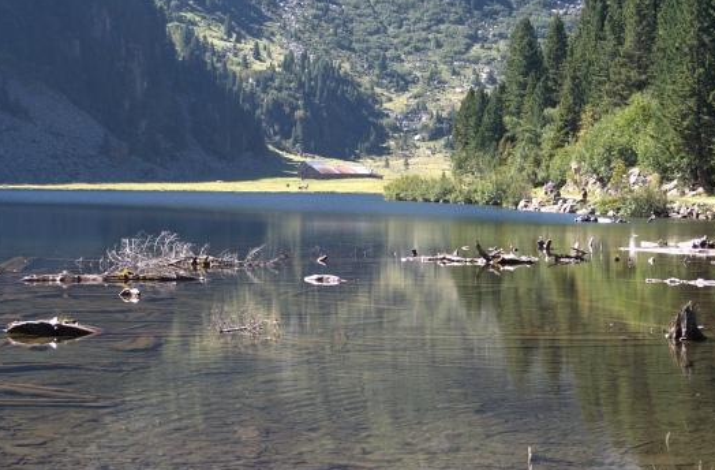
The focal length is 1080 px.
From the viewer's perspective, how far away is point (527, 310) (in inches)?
1722

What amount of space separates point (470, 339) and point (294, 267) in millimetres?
27006

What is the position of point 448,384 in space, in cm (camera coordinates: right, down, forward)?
(246, 406, 2961)

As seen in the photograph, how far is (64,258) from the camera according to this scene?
66.6 m

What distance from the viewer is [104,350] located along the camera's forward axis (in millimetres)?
33738

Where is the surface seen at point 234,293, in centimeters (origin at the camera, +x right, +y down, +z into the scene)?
(-565, 266, 4915)

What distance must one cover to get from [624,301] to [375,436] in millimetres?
24741

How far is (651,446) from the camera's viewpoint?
78.0 feet

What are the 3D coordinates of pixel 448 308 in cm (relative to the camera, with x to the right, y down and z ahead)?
(373, 301, 4479)

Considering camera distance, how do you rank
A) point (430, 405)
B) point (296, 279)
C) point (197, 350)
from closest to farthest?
1. point (430, 405)
2. point (197, 350)
3. point (296, 279)

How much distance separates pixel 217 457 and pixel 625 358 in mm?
15450

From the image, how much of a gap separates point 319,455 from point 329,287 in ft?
98.3

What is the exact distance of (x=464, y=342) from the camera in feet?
119

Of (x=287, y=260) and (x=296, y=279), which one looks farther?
(x=287, y=260)

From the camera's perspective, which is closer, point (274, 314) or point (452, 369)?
point (452, 369)

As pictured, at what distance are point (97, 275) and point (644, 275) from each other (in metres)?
28.0

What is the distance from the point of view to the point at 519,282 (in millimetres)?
54799

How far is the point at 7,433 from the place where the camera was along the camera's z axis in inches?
935

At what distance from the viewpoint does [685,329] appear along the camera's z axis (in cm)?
3611

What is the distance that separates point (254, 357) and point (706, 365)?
13.3m

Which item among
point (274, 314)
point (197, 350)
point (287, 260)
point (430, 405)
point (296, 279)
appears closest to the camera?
point (430, 405)

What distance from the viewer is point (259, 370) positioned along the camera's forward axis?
30829 mm
